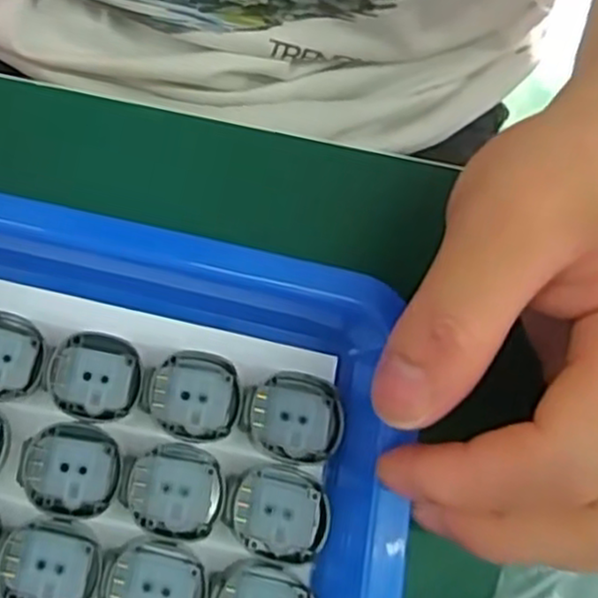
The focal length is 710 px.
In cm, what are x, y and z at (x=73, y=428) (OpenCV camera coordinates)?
(-6.5, 3.7, 20.0)

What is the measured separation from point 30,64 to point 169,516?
0.803 feet

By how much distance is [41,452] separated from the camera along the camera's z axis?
0.646ft

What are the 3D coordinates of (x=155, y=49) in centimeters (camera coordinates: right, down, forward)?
(-7.0, -12.1, 32.9)

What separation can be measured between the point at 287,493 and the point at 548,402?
75 millimetres

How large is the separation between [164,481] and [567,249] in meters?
0.12

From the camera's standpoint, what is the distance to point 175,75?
333mm

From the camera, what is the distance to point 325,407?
218mm

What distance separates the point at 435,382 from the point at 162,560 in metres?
0.09

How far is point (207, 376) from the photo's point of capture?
212 mm

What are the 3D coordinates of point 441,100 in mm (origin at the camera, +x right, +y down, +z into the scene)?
(66, -97, 358)

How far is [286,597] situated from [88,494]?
60 mm

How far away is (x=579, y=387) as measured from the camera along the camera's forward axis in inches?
6.77

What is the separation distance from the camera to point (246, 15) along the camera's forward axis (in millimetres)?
312

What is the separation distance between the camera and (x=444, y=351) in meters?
0.18

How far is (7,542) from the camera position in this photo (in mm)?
190

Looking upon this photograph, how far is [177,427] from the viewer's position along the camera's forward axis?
0.681 feet

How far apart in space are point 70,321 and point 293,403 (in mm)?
70
